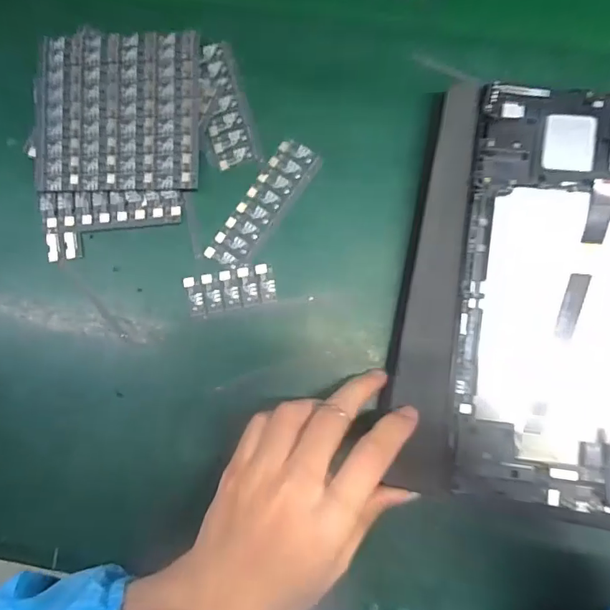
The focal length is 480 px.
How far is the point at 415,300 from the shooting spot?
0.314 meters

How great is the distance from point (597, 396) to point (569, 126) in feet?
0.525

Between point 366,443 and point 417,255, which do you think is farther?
point 417,255

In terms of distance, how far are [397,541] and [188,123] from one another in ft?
1.000

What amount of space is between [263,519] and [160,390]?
0.115 meters

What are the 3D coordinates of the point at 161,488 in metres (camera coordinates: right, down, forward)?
(-0.094, 0.121, 0.300)

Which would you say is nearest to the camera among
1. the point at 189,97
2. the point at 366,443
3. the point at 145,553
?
the point at 366,443

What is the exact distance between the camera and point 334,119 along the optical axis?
0.336m

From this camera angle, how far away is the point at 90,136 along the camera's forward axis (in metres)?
0.323

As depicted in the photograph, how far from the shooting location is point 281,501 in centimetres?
24.5

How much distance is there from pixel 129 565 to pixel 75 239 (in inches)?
8.75

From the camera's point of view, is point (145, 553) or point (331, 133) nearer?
point (145, 553)

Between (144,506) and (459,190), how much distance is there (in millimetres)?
282

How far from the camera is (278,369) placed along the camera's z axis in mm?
318

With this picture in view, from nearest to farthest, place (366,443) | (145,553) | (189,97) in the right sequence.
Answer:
(366,443) → (145,553) → (189,97)

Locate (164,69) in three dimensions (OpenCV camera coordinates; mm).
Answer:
(-95, -156, 330)

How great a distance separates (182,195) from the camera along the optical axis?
325 mm

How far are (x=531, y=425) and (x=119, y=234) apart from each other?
288 mm

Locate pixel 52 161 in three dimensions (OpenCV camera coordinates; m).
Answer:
(-0.171, -0.096, 0.319)

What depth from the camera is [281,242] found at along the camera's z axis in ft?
1.069

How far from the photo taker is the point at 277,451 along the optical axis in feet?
0.863

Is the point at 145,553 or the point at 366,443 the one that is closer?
the point at 366,443

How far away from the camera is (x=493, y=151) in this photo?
0.311 m
